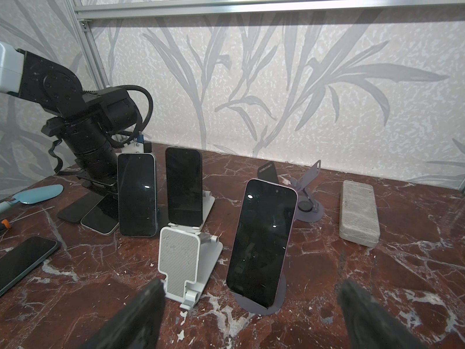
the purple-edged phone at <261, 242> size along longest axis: 14 centimeters
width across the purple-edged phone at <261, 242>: 7 centimeters
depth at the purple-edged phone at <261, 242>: 25 centimeters
